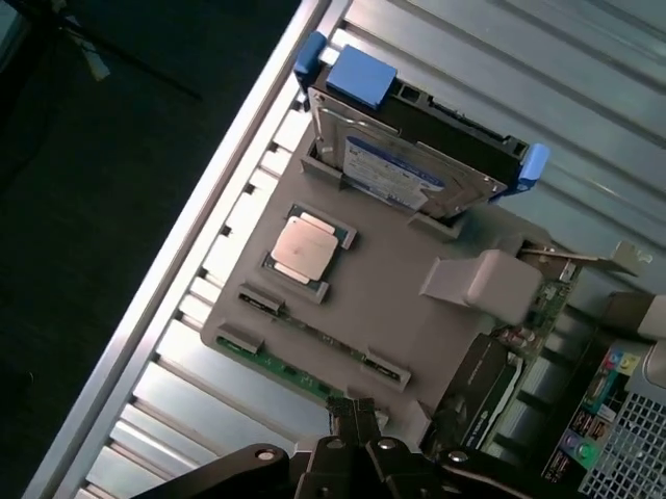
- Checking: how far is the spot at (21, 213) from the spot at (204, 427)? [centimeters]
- approximately 123.2 cm
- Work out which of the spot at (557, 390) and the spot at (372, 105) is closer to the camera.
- the spot at (372, 105)
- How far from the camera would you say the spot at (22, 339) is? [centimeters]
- approximately 118.4 cm
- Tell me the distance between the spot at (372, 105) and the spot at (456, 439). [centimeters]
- approximately 20.8 cm
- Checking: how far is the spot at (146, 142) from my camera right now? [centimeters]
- approximately 120.6 cm
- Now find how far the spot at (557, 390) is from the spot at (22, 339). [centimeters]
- approximately 139.0 cm
